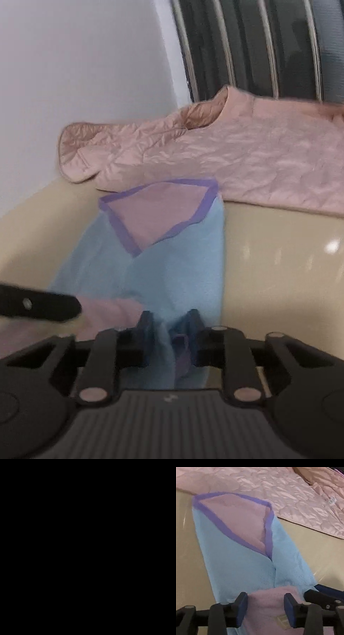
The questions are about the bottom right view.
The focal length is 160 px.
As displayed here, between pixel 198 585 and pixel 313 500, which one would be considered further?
pixel 313 500

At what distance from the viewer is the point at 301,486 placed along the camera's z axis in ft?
1.875

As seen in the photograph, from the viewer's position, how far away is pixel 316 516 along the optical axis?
0.416 m

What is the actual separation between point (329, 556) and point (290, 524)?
0.107m

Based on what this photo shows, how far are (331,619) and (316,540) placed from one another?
27.7 cm

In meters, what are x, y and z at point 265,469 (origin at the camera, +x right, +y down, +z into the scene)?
(0.017, -0.298, 0.539)

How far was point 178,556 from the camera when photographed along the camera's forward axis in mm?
181

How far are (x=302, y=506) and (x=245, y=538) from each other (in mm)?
249

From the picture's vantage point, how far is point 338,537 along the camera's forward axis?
0.408m

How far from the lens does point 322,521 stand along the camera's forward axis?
41.8cm

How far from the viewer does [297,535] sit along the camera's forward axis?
1.047ft

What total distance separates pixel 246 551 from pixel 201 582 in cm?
7.7

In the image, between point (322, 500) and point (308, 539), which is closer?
point (308, 539)

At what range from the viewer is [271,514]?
0.996ft

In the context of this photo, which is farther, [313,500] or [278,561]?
[313,500]

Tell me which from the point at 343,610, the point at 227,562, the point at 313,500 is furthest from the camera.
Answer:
the point at 313,500

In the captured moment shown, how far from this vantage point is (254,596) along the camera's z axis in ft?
0.541

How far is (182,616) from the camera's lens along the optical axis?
0.085 metres

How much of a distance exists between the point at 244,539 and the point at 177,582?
0.380 ft

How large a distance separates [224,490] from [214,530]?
0.403 feet

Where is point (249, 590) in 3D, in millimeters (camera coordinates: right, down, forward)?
(-12, 45, 179)

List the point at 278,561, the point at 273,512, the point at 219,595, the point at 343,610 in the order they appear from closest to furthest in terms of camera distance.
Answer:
the point at 343,610 < the point at 219,595 < the point at 278,561 < the point at 273,512

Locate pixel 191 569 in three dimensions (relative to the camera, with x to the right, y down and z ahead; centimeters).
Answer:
(-8.0, 2.1, 17.6)
